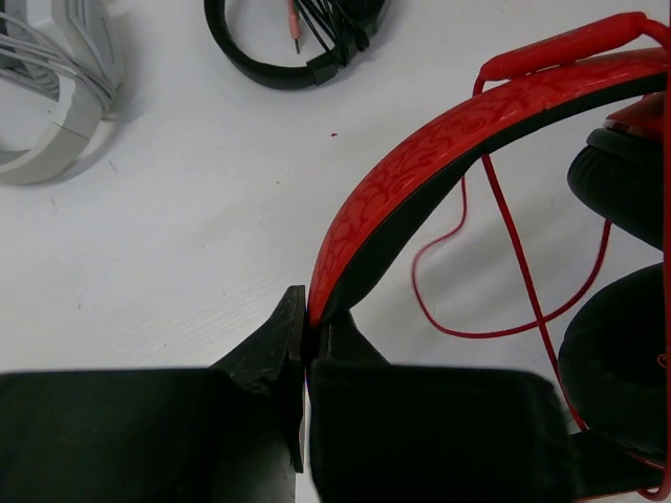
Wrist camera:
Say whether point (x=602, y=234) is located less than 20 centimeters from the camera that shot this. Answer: no
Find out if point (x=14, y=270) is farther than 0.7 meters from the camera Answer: no
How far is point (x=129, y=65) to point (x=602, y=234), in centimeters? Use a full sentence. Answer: Point (x=129, y=65) and point (x=602, y=234) sit about 47.9 centimeters from each other.
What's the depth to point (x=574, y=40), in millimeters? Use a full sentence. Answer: Seen from the camera, point (x=574, y=40) lies at a depth of 100 millimeters.
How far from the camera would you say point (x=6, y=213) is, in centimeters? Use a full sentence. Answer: From the viewpoint of this photo, point (x=6, y=213) is 38.2 centimeters away.
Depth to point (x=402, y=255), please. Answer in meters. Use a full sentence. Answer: From the viewpoint of this photo, point (x=402, y=255) is 0.357 meters away.
